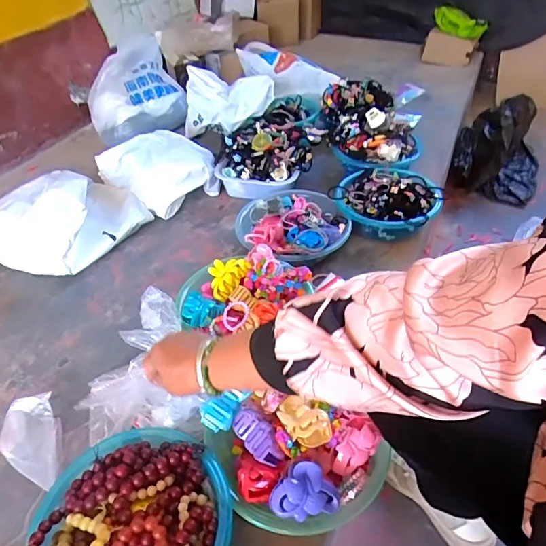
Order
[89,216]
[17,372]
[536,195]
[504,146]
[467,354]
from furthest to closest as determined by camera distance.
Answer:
[536,195], [504,146], [89,216], [17,372], [467,354]

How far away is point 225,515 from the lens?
1.616 ft

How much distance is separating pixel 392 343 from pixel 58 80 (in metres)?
1.471

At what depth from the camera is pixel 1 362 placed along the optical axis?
752mm

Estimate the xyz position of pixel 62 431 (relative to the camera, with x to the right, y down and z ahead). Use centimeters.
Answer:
(-31.8, 24.0, 64.3)

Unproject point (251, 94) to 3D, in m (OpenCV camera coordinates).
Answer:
(-0.065, -0.545, 1.299)

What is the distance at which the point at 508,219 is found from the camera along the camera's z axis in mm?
1306

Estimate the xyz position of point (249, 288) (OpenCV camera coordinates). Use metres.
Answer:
(-0.041, 0.028, 0.744)

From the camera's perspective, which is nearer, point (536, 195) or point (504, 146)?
point (504, 146)

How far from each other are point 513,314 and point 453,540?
0.579 m

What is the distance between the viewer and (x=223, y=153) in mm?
1098

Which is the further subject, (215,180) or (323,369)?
(215,180)

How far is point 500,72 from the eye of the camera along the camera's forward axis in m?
1.941

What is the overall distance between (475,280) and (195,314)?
1.610ft

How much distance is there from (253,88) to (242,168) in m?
0.410

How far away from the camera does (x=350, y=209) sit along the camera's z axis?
921 mm

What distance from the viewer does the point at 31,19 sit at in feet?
4.336

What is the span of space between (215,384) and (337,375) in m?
0.142

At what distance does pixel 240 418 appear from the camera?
548mm

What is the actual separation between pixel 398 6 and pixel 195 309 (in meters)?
1.944

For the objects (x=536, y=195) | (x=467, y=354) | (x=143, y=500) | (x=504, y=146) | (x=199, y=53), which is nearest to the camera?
(x=467, y=354)

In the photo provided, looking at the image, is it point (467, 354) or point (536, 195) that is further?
point (536, 195)

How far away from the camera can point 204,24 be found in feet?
5.604
